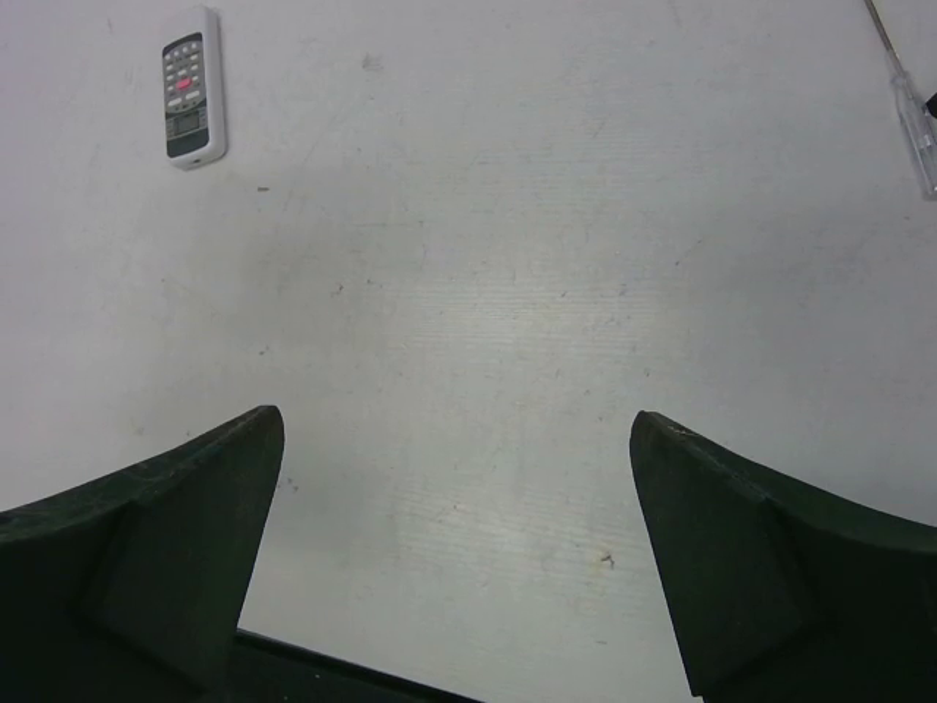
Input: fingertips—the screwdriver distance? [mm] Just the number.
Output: 327
